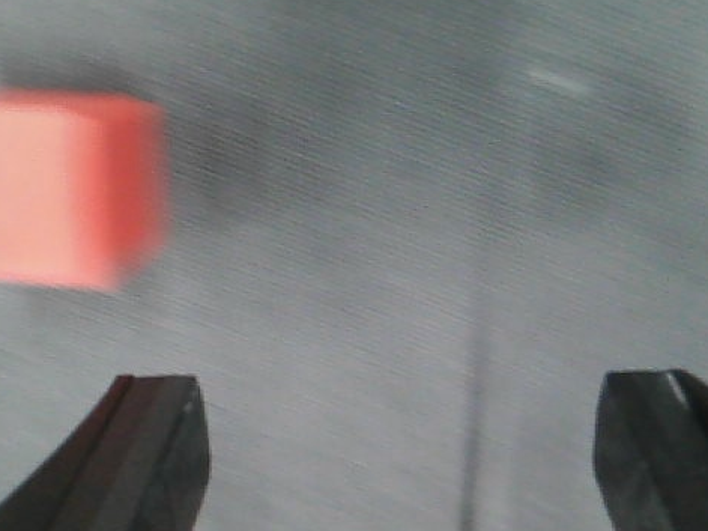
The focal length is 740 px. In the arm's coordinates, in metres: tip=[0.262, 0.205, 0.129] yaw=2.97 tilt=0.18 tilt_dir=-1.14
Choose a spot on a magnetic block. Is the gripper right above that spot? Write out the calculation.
Magnetic block: pixel (39, 185)
Spot straight below the gripper: (414, 288)
Gap right in the image ≈ -0.078 m
Gap up in the image ≈ 0.026 m
Image right, in the arm's axes = (cos(yaw), sin(yaw)) = (cos(2.97), sin(2.97)) = (-0.985, 0.171)
Image up, in the arm's axes = (-sin(yaw), cos(yaw)) = (-0.171, -0.985)
Move = gap right × image right + gap up × image up = -0.078 × (-0.985, 0.171) + 0.026 × (-0.171, -0.985) = (0.072, -0.039) m
Goal = tip + move = (0.262, 0.205) + (0.072, -0.039) = (0.334, 0.166) m
Distance to move = √(0.072² + (-0.039)²) = 0.082 m
Lined up (within 0.02 m)? 0.082 ≥ 0.02, so no
